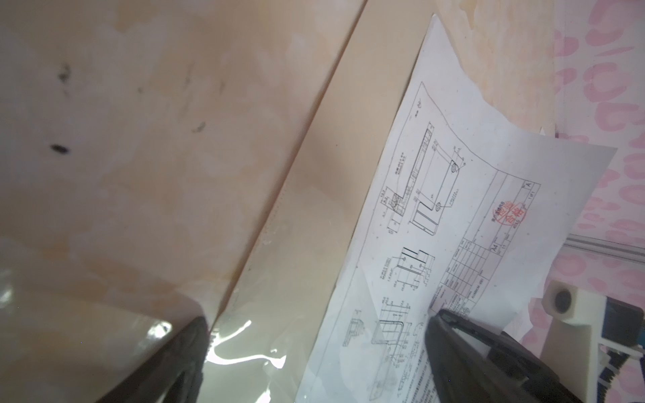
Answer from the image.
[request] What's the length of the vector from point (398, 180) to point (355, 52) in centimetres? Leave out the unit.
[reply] 8.0
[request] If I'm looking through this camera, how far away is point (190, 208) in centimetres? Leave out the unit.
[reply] 8.5
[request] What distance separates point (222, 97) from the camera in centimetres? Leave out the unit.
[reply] 8.5
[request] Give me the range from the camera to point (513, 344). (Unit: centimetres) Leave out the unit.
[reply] 20.2
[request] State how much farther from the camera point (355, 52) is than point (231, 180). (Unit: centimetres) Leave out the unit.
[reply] 2.4
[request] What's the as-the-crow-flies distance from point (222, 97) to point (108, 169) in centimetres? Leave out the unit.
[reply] 4.2
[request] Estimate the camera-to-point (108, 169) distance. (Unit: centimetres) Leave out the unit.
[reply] 7.0
